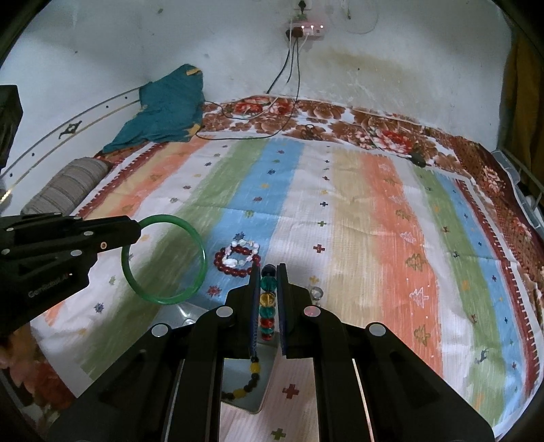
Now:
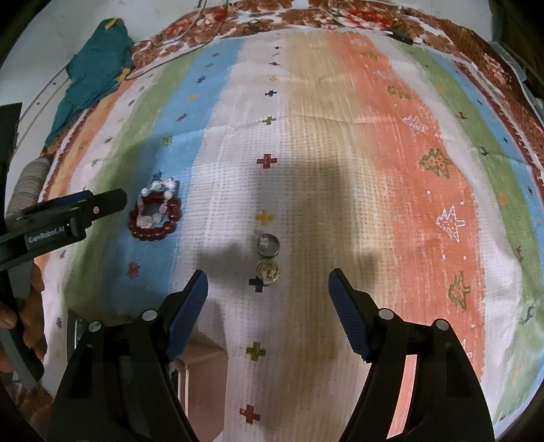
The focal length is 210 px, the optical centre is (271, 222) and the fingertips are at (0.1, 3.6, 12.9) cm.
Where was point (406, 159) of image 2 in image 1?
[397, 259]
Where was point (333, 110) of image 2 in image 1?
[359, 224]
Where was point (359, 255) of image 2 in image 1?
[363, 307]
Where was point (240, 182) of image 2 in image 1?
[301, 257]
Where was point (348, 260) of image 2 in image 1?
[356, 309]
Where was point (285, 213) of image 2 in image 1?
[326, 279]
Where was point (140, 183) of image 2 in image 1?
[223, 234]
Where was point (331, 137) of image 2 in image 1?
[356, 242]
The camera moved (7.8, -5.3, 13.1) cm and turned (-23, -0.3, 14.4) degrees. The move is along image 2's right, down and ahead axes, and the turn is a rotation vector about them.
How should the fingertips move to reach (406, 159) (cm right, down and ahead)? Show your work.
Same point in image 1: (397, 259)
Lens distortion: too large to triangulate
Estimated depth ~ 18.4 cm
Right of the camera ~ 14.6 cm
Down from the camera ~ -6.8 cm
From the fingertips = (right, down, depth) - fingertips = (14.6, -6.8, 18.4) - (0.1, 3.6, 12.9) = (14.5, -10.4, 5.5) cm
If I closed now, would that point be between the fingertips? no
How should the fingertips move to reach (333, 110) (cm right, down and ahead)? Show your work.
Same point in image 1: (359, 224)
Lens distortion: large, but it mostly cancels out here
Without the rotation = (359, 224) rotated by (23, 0.3, -14.4) degrees = (356, 110)
Parallax in x = 356 - 333 = 23 px
Pixels from centre = 356 - 271 = 85 px
Depth = (focal length * move right - pixels from centre * move ahead) / parallax = (210 * 7.8 - 85 * 13.1) / 23 = (1638 - 1113.5) / 23 = 524.5 / 23 = 22.8 cm
Right of the camera ~ 7.7 cm
Down from the camera ~ -14.1 cm
From the fingertips = (right, down, depth) - fingertips = (7.7, -14.1, 22.8) - (0.1, 3.6, 12.9) = (7.6, -17.7, 9.9) cm
If I closed now, would that point be between the fingertips? no
